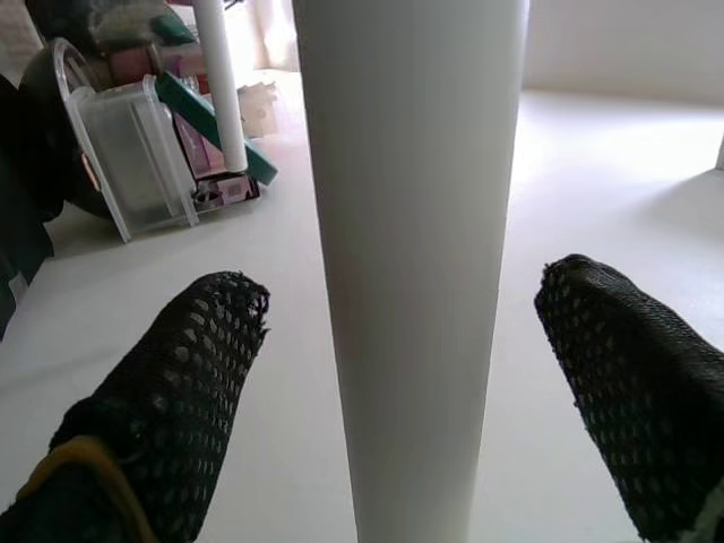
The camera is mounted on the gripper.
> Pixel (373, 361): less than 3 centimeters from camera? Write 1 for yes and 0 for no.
0
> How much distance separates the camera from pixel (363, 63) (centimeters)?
5.9 centimeters
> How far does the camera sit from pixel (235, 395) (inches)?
3.3 inches
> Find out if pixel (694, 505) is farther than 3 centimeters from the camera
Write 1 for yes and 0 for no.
1
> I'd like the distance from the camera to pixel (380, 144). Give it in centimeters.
6.3 centimeters
